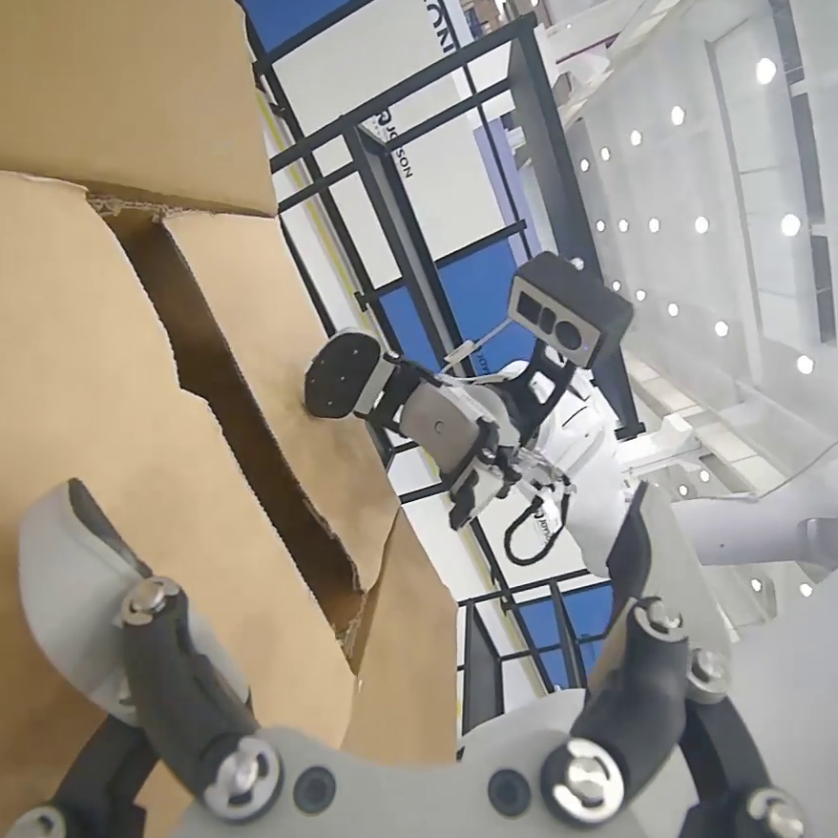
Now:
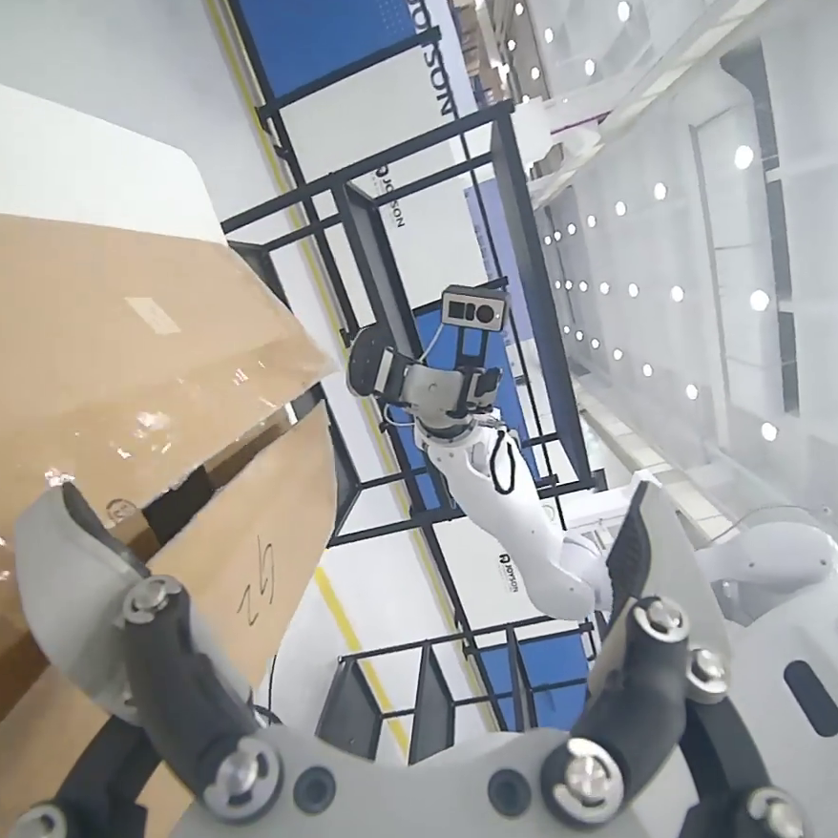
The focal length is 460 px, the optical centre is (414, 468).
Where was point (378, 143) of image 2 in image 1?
[376, 90]
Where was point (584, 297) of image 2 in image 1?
[602, 237]
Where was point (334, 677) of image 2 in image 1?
hidden
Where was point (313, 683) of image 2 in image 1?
hidden
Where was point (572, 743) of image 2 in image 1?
on the gripper
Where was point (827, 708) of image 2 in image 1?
out of view
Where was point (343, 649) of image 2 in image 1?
hidden
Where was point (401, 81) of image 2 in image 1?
[394, 20]
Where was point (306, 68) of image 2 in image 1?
[294, 17]
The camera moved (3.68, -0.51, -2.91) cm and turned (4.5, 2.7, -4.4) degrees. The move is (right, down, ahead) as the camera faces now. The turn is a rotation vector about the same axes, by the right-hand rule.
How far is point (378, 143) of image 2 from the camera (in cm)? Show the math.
In image 1: (376, 90)
Lens distortion: too large to triangulate
Estimated depth ≈ 260.0 cm
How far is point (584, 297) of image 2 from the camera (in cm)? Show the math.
In image 1: (602, 237)
Lens distortion: small
Corrected for the turn = (602, 237) rotated by (-4.5, -2.7, 4.4) degrees = (586, 298)
Shift in x = 586 - 584 = 2 px, too small to triangulate
Estimated depth ≈ 578.0 cm
